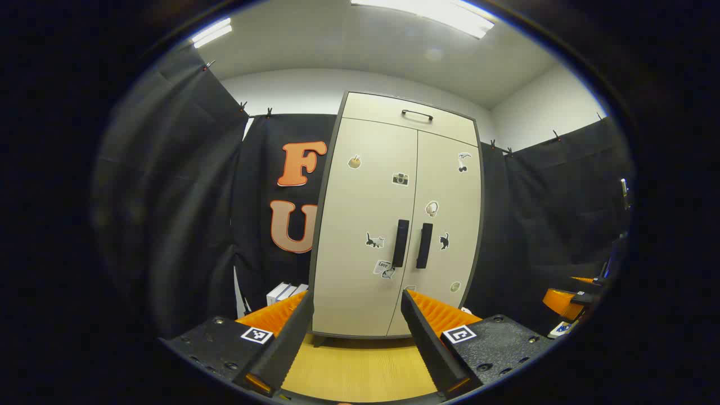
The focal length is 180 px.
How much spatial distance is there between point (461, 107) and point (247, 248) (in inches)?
106.99

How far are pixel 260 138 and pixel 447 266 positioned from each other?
1278 mm

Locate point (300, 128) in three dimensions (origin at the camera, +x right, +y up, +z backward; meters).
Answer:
(-0.372, 0.561, -1.011)

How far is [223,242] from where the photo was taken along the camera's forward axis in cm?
80.1

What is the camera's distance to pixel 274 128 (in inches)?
39.71

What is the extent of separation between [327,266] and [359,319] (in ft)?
0.778

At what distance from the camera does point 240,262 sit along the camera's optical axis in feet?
2.907

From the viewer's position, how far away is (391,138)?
522 mm

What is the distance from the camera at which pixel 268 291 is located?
936 millimetres

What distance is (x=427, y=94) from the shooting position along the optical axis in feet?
5.333

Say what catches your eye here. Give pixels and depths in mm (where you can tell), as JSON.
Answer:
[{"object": "wooden desk", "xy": [360, 371]}, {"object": "shoe cabinet", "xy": [393, 219], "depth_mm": 495}]

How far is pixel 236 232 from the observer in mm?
890

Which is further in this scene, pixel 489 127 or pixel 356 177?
pixel 489 127

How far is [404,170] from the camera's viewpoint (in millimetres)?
513

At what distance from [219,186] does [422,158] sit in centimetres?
100.1

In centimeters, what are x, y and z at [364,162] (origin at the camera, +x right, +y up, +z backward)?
(1.7, 14.1, -50.6)

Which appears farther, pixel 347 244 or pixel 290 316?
pixel 347 244

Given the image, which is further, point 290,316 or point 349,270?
point 349,270
